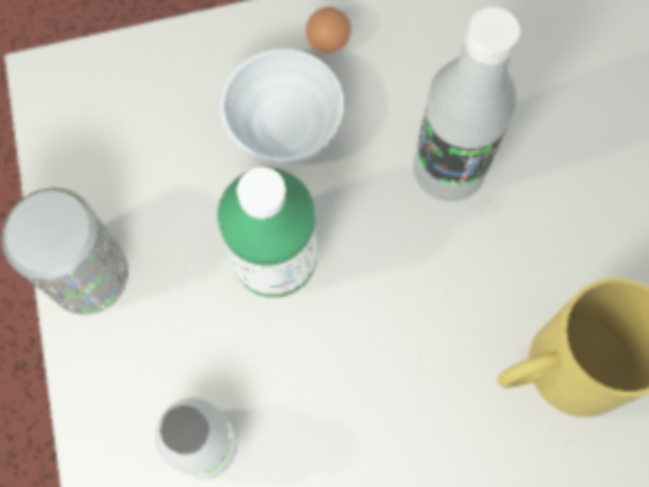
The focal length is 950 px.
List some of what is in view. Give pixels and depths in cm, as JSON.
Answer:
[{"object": "bottle", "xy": [269, 231], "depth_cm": 63.5}, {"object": "ball", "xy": [328, 29], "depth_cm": 78.3}]

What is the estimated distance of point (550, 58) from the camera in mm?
815

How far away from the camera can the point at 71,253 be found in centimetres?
64.0

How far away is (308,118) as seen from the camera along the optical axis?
0.80m

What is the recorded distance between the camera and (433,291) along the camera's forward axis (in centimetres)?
75.8

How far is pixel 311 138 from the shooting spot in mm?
789

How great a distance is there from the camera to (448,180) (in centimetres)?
73.3

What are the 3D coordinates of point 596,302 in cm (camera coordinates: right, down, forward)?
(19.5, 4.1, 69.8)

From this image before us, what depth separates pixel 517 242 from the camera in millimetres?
769

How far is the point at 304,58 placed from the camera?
2.541 ft

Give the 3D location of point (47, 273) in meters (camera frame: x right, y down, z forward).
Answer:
(-0.187, 0.020, 0.638)
